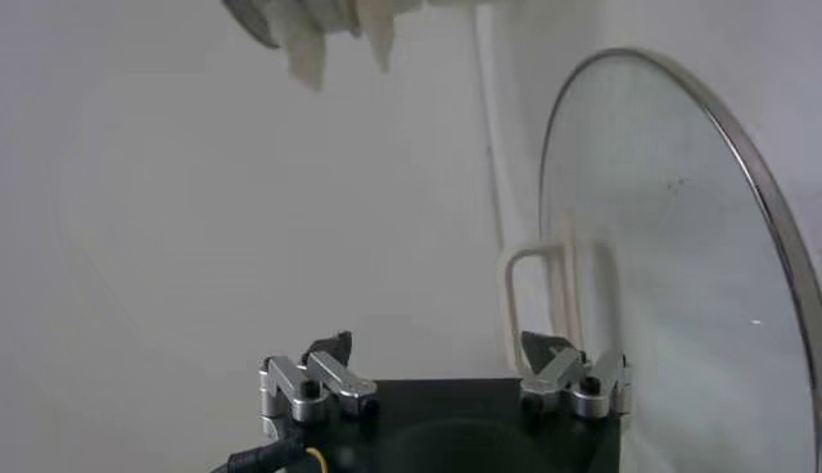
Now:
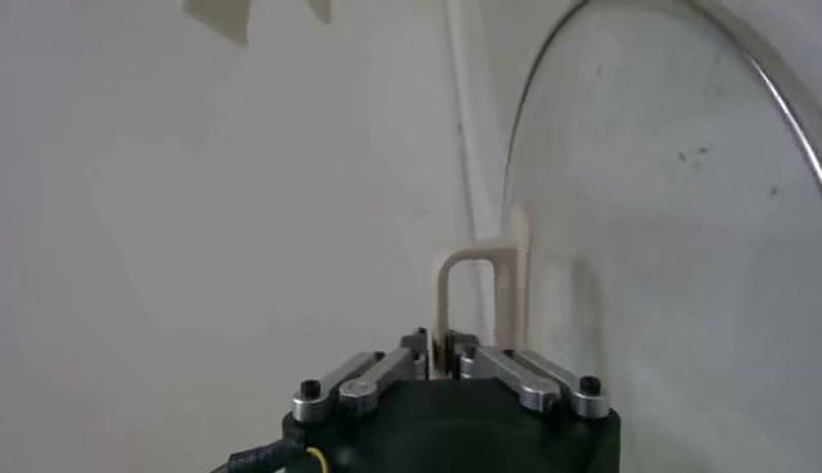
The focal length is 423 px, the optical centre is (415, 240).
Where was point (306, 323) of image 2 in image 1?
[347, 327]
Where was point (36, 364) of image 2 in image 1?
[108, 362]
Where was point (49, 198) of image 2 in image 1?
[124, 214]
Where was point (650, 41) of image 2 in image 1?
[648, 98]
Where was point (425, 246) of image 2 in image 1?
[457, 257]
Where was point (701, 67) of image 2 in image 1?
[682, 121]
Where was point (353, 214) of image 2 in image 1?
[391, 227]
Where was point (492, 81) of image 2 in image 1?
[521, 111]
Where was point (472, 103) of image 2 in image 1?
[501, 128]
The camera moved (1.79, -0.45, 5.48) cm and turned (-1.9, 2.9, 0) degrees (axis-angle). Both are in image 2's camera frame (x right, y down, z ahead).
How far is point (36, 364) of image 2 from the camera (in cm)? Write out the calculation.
In image 1: (108, 362)
Lens distortion: small
Corrected for the turn = (108, 362) rotated by (1.9, -2.9, 0) degrees = (77, 351)
Shift in x = 77 - 36 = 41 px
Pixels from centre = 77 - 415 = -338 px
Depth = (focal length * move right - pixels from centre * move ahead) / shift = (423 * 1.79 - (-338) * 5.48) / 41 = (757.17 - (-1852.24)) / 41 = 2609.41 / 41 = 63.6 cm
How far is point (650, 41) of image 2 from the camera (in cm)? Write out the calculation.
In image 1: (648, 98)
Lens distortion: small
Corrected for the turn = (648, 98) rotated by (1.9, -2.9, 0) degrees = (623, 86)
Shift in y = 86 - 41 = 45 px
Pixels from centre = 86 - 240 = -154 px
Depth = (focal length * move down - pixels from centre * move ahead) / shift = (423 * (-0.45) - (-154) * 5.48) / 45 = (-190.35 - (-843.92)) / 45 = 653.57 / 45 = 14.5 cm
